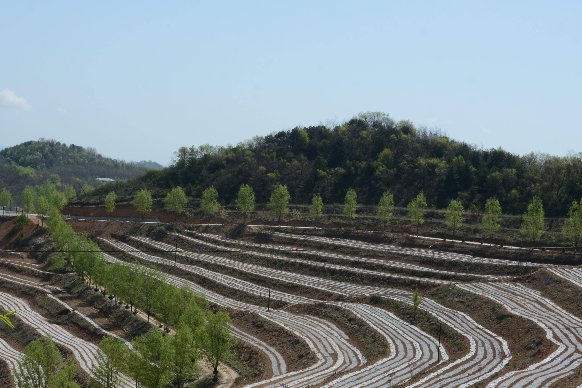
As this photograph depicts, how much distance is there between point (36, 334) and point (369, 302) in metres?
30.3

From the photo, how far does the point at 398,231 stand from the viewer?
74.9m

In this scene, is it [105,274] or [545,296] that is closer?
[545,296]

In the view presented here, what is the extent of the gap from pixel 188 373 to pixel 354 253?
33792 mm

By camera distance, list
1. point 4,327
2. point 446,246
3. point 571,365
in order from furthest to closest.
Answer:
point 446,246 → point 4,327 → point 571,365

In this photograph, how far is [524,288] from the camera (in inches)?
1921

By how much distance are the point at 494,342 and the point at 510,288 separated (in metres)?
11.7

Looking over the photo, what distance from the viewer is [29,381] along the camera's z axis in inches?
1348

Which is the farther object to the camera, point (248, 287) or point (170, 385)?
point (248, 287)

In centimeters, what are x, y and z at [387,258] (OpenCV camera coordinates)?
(1051, 725, 6288)

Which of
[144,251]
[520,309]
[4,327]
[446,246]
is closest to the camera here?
[520,309]

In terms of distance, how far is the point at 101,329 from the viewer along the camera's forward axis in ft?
162

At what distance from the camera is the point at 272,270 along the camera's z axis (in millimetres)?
64226

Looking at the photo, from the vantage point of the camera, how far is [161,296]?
46.8 m

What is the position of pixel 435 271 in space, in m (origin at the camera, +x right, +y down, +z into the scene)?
(14.33, 7.85, 57.19)

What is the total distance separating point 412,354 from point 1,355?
3278cm

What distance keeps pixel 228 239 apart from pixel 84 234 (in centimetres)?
2029

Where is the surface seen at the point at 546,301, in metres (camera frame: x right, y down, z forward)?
(19.59, 8.42, 44.89)

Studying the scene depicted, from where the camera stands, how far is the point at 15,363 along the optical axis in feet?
138

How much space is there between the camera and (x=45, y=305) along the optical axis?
56940mm

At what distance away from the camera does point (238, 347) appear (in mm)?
43284

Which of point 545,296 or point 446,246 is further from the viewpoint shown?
point 446,246

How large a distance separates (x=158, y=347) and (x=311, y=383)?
31.7 ft
